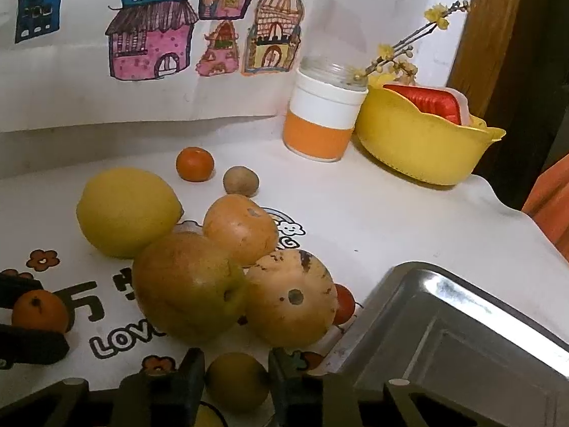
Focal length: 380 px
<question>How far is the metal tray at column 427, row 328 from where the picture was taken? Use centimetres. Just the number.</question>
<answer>23.1</answer>
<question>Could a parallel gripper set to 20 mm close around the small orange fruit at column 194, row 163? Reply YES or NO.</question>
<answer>NO.</answer>
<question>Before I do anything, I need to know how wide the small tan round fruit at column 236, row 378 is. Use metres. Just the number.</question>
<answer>0.028</answer>
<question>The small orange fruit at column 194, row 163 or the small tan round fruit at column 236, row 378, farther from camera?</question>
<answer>small orange fruit</answer>
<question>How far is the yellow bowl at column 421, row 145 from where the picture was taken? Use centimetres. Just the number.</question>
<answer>37.3</answer>
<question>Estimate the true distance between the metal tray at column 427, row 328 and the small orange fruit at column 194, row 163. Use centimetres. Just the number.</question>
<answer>22.5</answer>
